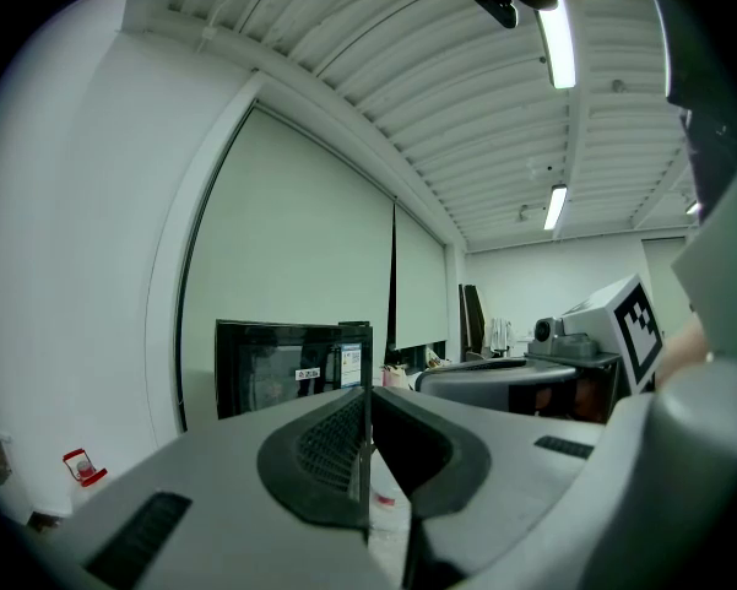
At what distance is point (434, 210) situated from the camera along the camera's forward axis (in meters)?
2.650

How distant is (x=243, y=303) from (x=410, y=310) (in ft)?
5.971

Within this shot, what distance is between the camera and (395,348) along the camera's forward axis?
77.73 inches

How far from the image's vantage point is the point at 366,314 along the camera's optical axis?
5.598ft

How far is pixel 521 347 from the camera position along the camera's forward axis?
9.285 feet

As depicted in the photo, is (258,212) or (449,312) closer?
(258,212)

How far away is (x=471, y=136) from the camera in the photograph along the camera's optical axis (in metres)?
1.458

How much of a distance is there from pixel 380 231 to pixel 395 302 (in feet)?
2.592

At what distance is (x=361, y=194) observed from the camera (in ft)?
5.693

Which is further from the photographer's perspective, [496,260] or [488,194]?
[496,260]

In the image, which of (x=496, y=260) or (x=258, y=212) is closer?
(x=258, y=212)

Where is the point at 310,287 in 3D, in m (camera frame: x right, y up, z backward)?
(-0.404, 0.052, -1.265)

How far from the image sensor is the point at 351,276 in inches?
62.13

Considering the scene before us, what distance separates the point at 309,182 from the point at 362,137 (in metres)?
0.741

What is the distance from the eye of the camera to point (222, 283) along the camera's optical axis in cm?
81.0

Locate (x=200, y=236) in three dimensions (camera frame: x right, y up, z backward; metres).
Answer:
(-0.842, 0.298, -0.717)

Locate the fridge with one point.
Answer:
(290, 366)

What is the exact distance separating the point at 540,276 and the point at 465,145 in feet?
10.083
